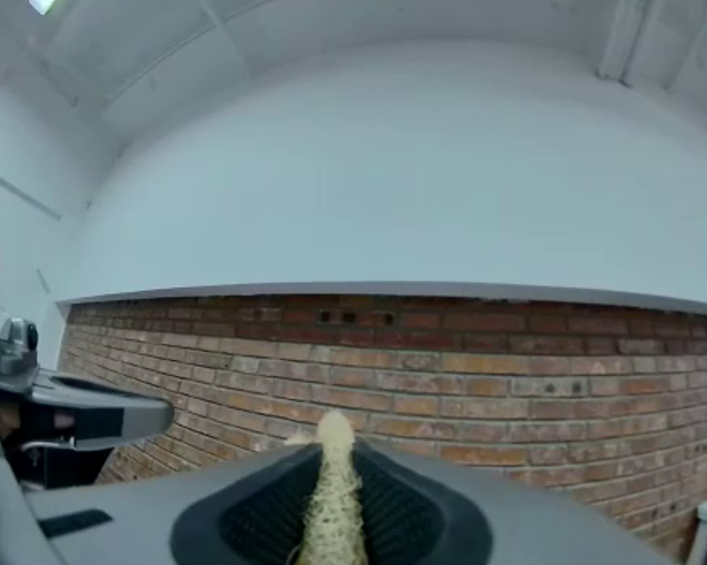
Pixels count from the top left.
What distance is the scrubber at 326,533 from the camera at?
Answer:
Somewhere near 6.6 cm.
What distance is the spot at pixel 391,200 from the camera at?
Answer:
Somewhere near 67.2 cm.
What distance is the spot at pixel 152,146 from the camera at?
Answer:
Somewhere near 144.3 cm.
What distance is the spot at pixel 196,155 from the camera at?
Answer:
Somewhere near 109.3 cm.
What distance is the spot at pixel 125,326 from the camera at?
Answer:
Somewhere near 94.1 cm.
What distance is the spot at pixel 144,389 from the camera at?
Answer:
Somewhere near 76.2 cm.
